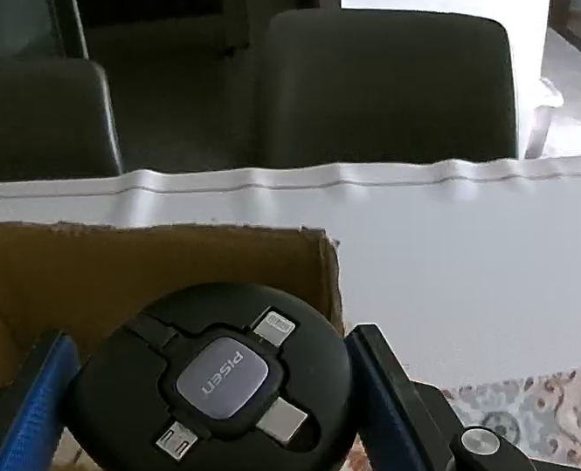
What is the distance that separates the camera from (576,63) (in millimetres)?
2733

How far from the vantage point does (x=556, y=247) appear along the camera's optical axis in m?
0.489

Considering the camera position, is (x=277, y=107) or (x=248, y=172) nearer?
(x=248, y=172)

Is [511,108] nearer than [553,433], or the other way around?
[553,433]

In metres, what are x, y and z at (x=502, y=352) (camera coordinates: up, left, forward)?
(-0.094, -0.171, 0.401)

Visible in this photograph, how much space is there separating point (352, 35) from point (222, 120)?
141.8 centimetres

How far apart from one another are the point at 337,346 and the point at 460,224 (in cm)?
44.7

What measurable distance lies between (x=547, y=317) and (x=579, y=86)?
259.8 centimetres

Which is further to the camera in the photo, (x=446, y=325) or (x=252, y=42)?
(x=252, y=42)

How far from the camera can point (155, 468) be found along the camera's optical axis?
0.085 meters

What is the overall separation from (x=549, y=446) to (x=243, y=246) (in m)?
0.262

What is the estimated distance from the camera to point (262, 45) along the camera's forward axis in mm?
735

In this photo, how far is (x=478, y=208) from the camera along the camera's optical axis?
541mm

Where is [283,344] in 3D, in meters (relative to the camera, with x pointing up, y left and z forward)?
(-0.021, 0.001, 0.103)

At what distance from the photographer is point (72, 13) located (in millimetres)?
1336

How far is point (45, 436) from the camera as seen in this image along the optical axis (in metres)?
0.086

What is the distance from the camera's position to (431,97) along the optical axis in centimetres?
72.6
